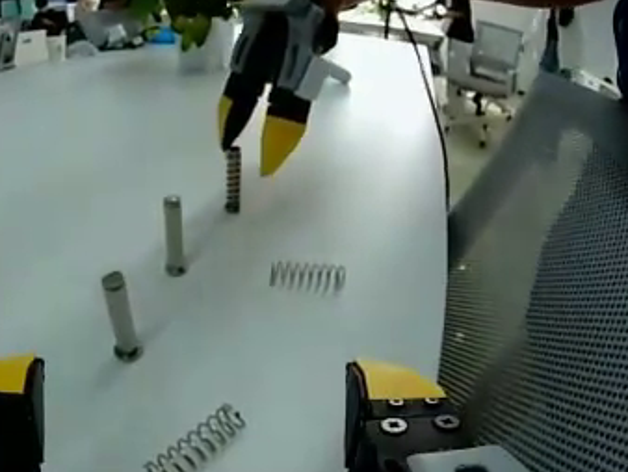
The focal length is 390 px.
Question: Find the distance between point [500, 106] and the camera. Answer in millimeters. Answer in a sentence.
Answer: From the lens, point [500, 106] is about 3975 mm away.

Question: Depth reading at point [151, 424] in millimeters? Answer in a sentence.
Answer: From where the picture was taken, point [151, 424] is about 171 mm away.

Question: Assess if point [261, 270] is at a larger distance from the camera than point [251, 413]. Yes or no?
Answer: yes

Question: Can you tell me which is farther away, point [222, 426] or point [8, 210]? Answer in a sentence.
Answer: Measured from the camera, the farther of point [222, 426] and point [8, 210] is point [8, 210].

Question: What's the length of the vector from point [251, 413] to point [222, 426] in millimeters? Answer in a sentence.
Answer: The estimated distance from point [222, 426] to point [251, 413] is 17 mm.

